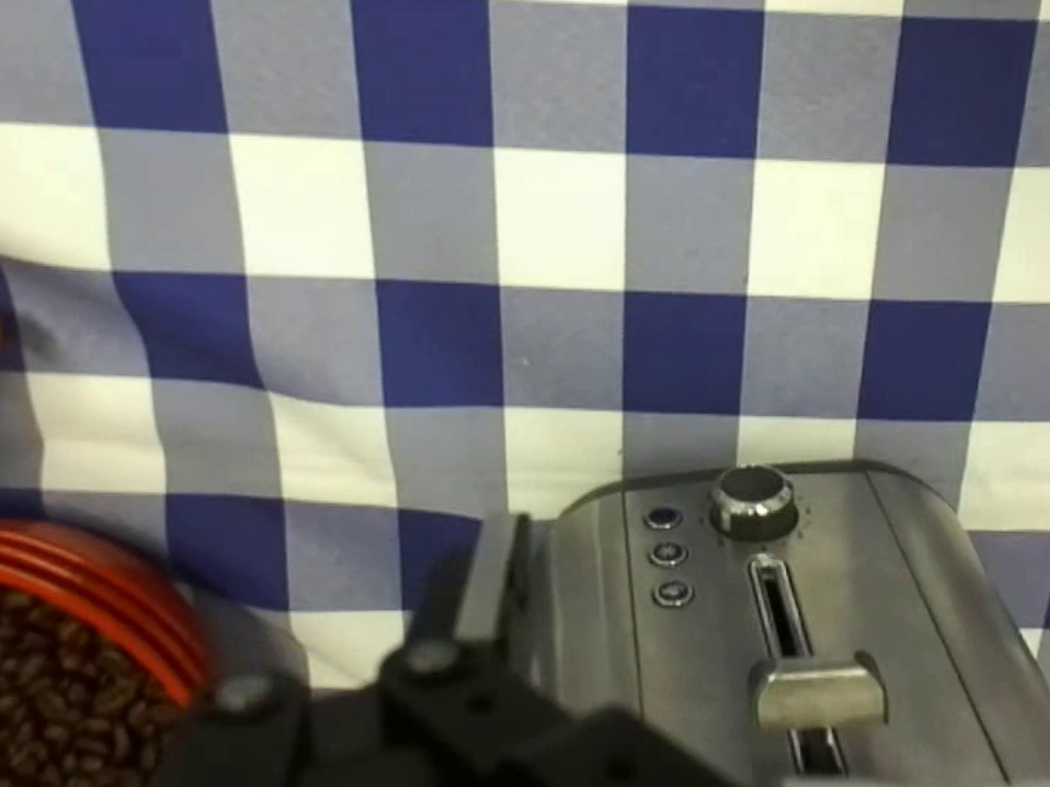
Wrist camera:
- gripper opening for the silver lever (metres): 0.016
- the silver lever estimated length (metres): 0.030
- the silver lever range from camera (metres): 0.247
